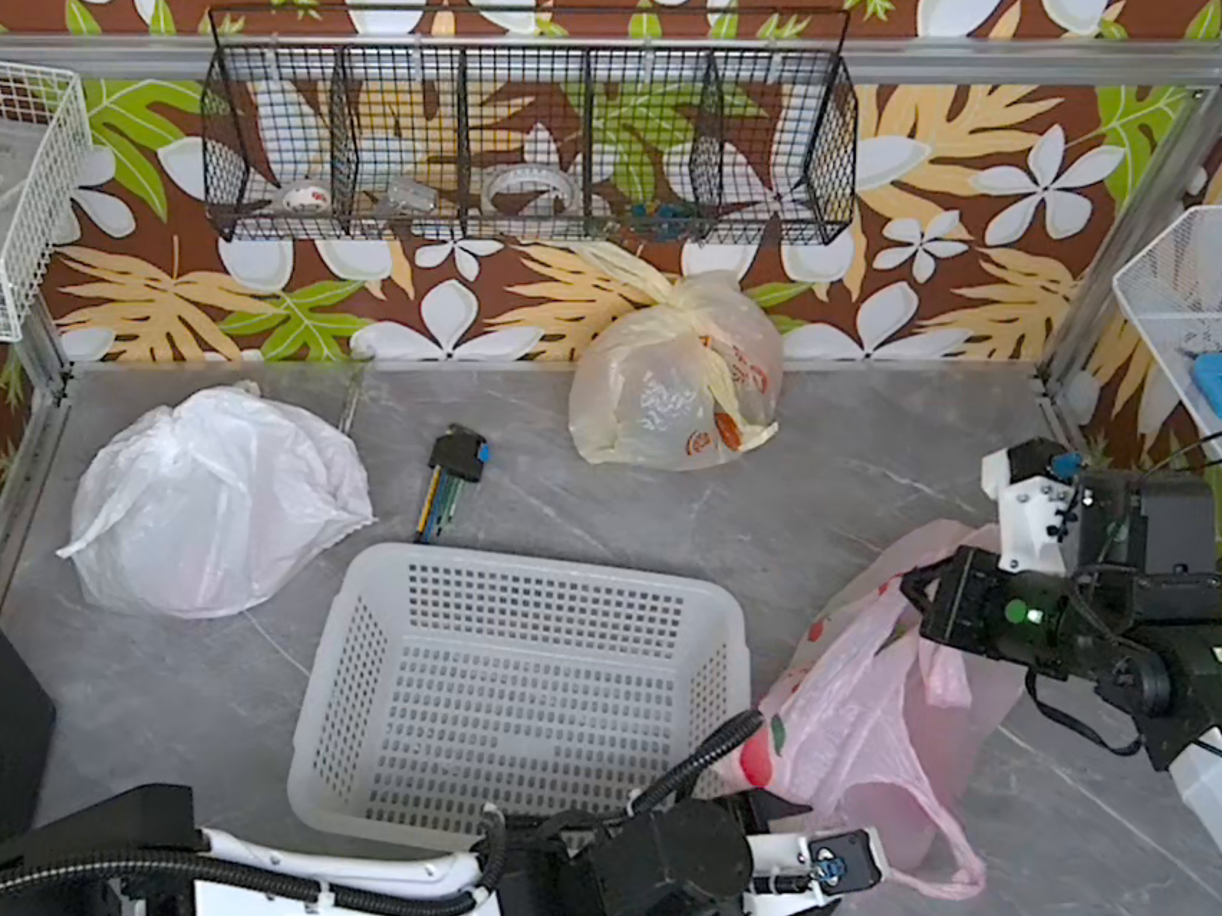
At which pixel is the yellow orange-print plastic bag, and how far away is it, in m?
(687, 381), 1.068 m
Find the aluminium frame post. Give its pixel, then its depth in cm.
(1173, 190), 104.8 cm
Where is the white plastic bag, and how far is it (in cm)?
(267, 493), 96.6 cm
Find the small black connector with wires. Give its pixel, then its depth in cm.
(457, 460), 112.4 cm
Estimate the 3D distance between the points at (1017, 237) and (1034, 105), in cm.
16.4
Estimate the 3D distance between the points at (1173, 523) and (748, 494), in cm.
57.3
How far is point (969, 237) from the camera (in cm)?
113.1
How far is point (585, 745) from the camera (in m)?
0.93
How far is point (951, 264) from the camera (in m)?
1.16
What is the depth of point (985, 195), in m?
1.09
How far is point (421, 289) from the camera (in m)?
1.19
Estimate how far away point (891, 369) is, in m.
1.25
